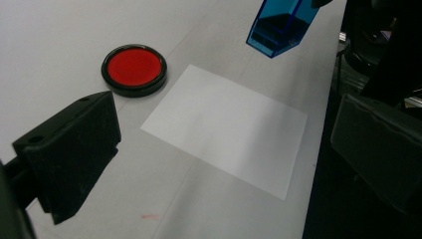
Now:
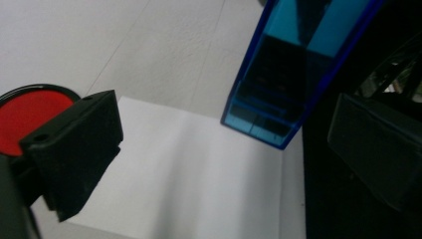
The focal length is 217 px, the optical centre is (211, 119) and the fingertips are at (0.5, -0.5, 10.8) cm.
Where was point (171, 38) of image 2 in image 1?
[231, 30]
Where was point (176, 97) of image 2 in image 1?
[229, 71]
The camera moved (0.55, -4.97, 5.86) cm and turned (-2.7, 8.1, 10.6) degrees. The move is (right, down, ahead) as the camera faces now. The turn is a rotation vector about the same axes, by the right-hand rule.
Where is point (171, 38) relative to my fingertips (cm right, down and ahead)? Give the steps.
In image 1: (231, 30)
Lens distortion: small
Without the rotation = (231, 30) rotated by (2.7, -8.1, -10.6) degrees = (182, 18)
Disparity in y = 18 − 38 = -20 px
Pixels from centre = 18 − 119 = -101 px
Depth = (focal length × move down − pixels from centre × move ahead) ÷ disparity = (217 × (-4.97) − (-101) × 5.86) ÷ (-20) = (-1078.49 − (-591.86)) ÷ (-20) = -486.63 ÷ (-20) = 24.3 cm
Right of the camera = (x − centre x) × depth ÷ focal length = (171 − 211) × 24.3 ÷ 217 = -4.5 cm
Down from the camera = (y − centre y) × depth ÷ focal length = (38 − 119) × 24.3 ÷ 217 = -9.1 cm
From the fingertips = (right, down, depth) − fingertips = (-4.5, -9.1, 24.3) − (0.5, -0.5, 10.8) = (-5.0, -8.6, 13.5) cm
Would the fingertips close on that exact spot? no
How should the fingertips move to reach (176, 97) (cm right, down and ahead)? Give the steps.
In image 1: (229, 71)
Lens distortion: small
Without the rotation = (229, 71) rotated by (2.7, -8.1, -10.6) degrees = (188, 60)
Disparity in y = 60 − 97 = -37 px
Pixels from centre = 60 − 119 = -59 px
Depth = (focal length × move down − pixels from centre × move ahead) ÷ disparity = (217 × (-4.97) − (-59) × 5.86) ÷ (-37) = (-1078.49 − (-345.74)) ÷ (-37) = -732.75 ÷ (-37) = 19.8 cm
Right of the camera = (x − centre x) × depth ÷ focal length = (176 − 211) × 19.8 ÷ 217 = -3.2 cm
Down from the camera = (y − centre y) × depth ÷ focal length = (97 − 119) × 19.8 ÷ 217 = -2.0 cm
From the fingertips = (right, down, depth) − fingertips = (-3.2, -2.0, 19.8) − (0.5, -0.5, 10.8) = (-3.7, -1.5, 9.0) cm
Would the fingertips close on that exact spot? no
